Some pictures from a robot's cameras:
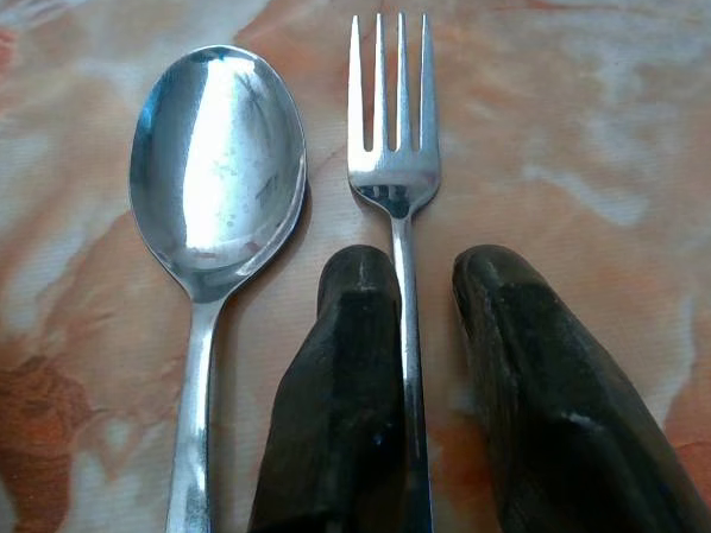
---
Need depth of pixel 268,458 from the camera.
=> Maybe 6.5 centimetres.
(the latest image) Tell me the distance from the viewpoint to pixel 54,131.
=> Roughly 12.8 centimetres.
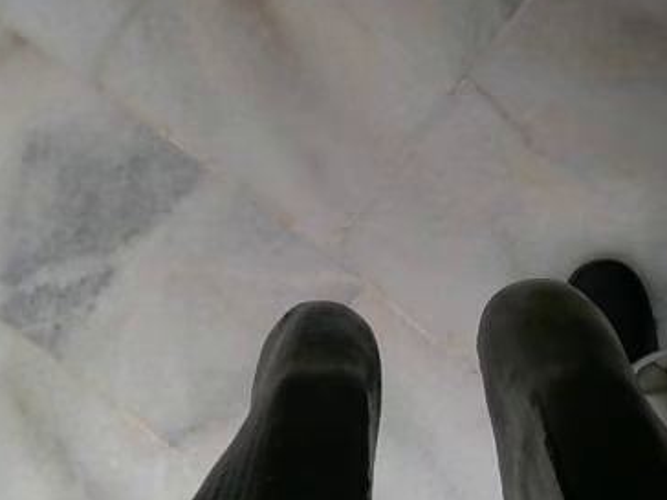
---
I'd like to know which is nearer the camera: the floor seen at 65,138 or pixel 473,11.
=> Pixel 473,11 is nearer.
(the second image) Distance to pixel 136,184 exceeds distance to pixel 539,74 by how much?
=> My estimate is 10.1 centimetres.
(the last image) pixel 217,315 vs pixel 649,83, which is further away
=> Pixel 217,315, I'd say.
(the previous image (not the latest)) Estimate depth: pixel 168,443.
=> Roughly 9.3 centimetres from the viewpoint.
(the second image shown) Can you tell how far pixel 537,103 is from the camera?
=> Estimated at 63.2 centimetres.
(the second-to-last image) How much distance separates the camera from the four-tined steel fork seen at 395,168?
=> The camera is 12.0 centimetres from the four-tined steel fork seen at 395,168.
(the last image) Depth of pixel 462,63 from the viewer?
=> 64.6 centimetres, roughly.
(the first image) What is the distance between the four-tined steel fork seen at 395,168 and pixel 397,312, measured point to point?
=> Straight line: 4.7 centimetres.
